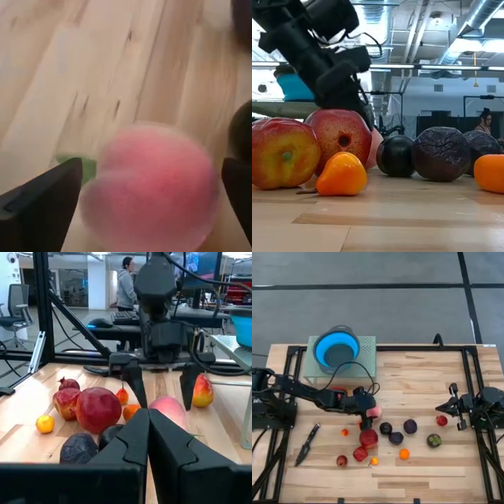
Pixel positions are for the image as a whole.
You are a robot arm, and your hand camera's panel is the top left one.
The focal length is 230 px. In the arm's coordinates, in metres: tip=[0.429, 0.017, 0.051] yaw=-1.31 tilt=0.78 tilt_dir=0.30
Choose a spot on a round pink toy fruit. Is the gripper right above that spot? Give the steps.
Round pink toy fruit: at (151, 185)
Spot straight below the gripper: (156, 167)
Gap right in the image ≈ -0.004 m
Gap up in the image ≈ -0.010 m
Image right, in the arm's axes = (cos(yaw), sin(yaw)) = (cos(-1.31), sin(-1.31)) = (0.258, -0.966)
Image up, in the arm's axes = (-sin(yaw), cos(yaw)) = (0.966, 0.258)
Move = gap right × image right + gap up × image up = -0.004 × (0.258, -0.966) + (-0.010) × (0.966, 0.258) = (-0.011, 0.001) m
Goal = tip + move = (0.429, 0.017) + (-0.011, 0.001) = (0.418, 0.018) m
Length of the move = √((-0.011)² + 0.001²) = 0.011 m
Lined up (within 0.02 m)? 0.011 < 0.02, so yes
